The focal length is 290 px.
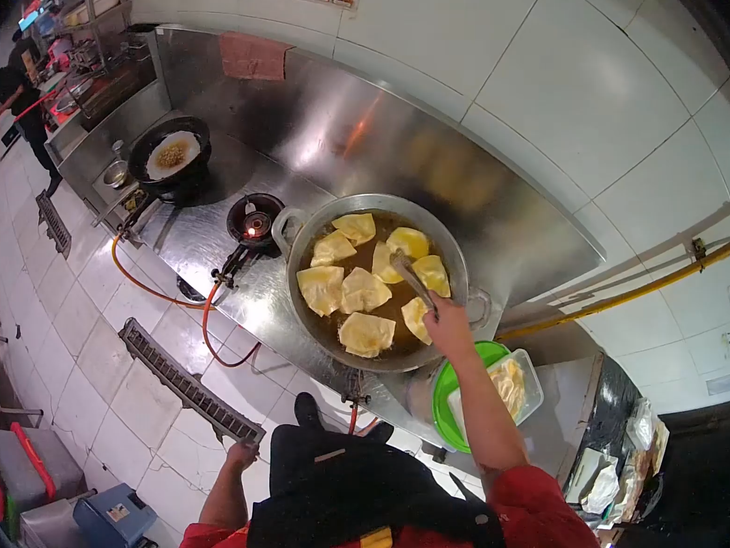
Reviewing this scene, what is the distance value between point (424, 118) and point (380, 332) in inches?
32.47

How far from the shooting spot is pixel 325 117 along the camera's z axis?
1131 mm

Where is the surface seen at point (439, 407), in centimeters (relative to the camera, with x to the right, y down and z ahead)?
(17.5, 31.3, 61.0)

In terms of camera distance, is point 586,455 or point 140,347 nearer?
point 586,455

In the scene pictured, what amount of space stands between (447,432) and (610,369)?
2.406 feet

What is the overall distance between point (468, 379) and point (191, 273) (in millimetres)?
870

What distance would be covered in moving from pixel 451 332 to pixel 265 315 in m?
0.576

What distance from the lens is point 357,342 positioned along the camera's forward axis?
0.654 metres

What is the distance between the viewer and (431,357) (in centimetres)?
66.1

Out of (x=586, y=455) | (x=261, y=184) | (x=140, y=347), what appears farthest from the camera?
(x=140, y=347)

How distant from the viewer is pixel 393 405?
0.845 m

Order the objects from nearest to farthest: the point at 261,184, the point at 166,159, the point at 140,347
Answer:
the point at 166,159
the point at 261,184
the point at 140,347

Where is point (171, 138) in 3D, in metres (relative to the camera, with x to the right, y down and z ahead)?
(-0.754, -0.537, 0.844)

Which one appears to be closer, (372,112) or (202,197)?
(202,197)

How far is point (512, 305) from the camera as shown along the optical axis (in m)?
1.046

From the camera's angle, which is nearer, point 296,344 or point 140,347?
point 296,344

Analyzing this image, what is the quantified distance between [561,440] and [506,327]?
0.592 meters

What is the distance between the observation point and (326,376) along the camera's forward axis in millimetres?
841

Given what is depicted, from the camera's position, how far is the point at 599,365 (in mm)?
736

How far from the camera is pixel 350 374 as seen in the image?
0.820 meters

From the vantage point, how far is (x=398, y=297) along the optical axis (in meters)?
0.725

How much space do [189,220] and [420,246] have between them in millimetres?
815

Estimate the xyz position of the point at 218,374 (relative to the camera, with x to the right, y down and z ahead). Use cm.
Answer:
(-79.2, 54.0, 134.5)
